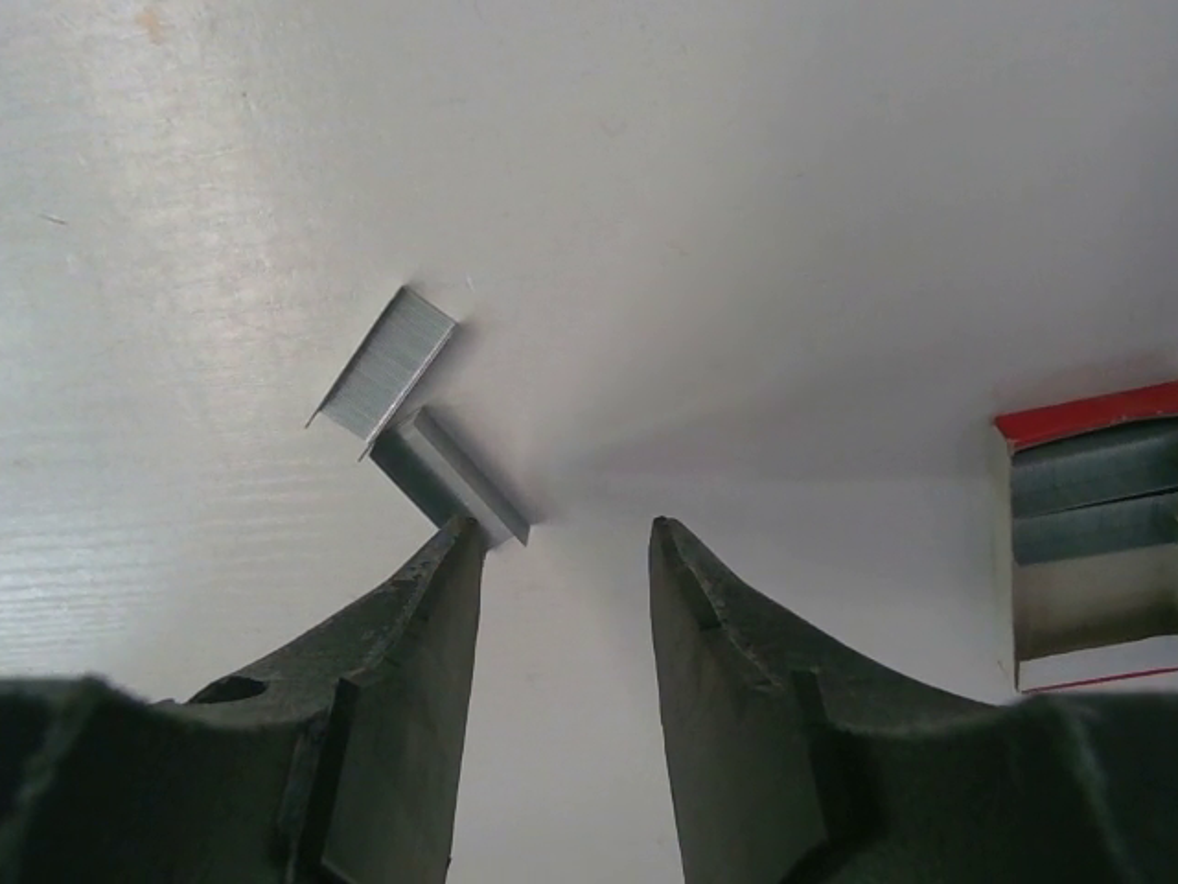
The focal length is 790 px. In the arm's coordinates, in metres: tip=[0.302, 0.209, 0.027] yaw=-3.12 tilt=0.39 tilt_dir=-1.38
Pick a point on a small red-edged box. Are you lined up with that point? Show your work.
Small red-edged box: at (1108, 461)
Spot straight below the gripper: (568, 481)
Gap right in the picture ≈ 0.105 m
Gap up in the picture ≈ 0.012 m
Picture right, in the arm's axes = (cos(yaw), sin(yaw)) = (cos(-3.12), sin(-3.12)) = (-1.000, -0.022)
Picture up, in the arm's axes = (-sin(yaw), cos(yaw)) = (0.022, -1.000)
Move = gap right * picture right + gap up * picture up = 0.105 * (-1.000, -0.022) + 0.012 * (0.022, -1.000) = (-0.105, -0.014) m
Goal = tip + move = (0.302, 0.209) + (-0.105, -0.014) = (0.197, 0.195) m
Distance to move = sqrt((-0.105)^2 + (-0.014)^2) = 0.106 m
Lined up (within 0.02 m)? 0.106 >= 0.02, so no
